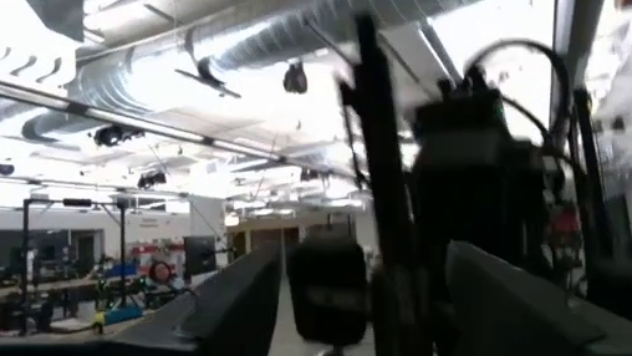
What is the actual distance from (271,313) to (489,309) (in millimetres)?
49

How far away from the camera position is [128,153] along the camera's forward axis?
573.3cm

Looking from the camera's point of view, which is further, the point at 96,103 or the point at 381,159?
the point at 96,103

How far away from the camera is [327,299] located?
0.605ft

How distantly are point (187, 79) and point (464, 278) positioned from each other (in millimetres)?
3580

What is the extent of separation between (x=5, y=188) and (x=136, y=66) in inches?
121.87

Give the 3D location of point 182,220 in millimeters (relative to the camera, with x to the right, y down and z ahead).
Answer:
(-1786, 579, 5465)

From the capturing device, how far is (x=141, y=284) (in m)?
3.877

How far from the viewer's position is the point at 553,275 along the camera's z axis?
0.599 feet

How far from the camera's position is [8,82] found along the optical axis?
9.211 ft

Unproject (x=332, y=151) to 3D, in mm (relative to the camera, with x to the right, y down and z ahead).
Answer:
(242, -374, 5729)

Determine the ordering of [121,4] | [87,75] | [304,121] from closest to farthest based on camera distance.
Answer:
[121,4], [87,75], [304,121]

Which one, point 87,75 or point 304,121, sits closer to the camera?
point 87,75

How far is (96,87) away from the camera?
11.682 feet

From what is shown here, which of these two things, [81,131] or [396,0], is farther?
[81,131]

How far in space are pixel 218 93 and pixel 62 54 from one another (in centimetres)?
123.3

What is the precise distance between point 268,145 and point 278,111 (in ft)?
2.064

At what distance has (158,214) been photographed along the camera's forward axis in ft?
17.700

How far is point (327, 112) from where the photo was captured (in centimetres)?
509.8

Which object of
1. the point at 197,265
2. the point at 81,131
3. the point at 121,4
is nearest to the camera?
the point at 121,4

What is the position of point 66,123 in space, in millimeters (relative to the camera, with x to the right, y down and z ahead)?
(-2362, -510, 3932)

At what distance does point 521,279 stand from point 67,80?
3827 mm

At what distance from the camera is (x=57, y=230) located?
4001mm
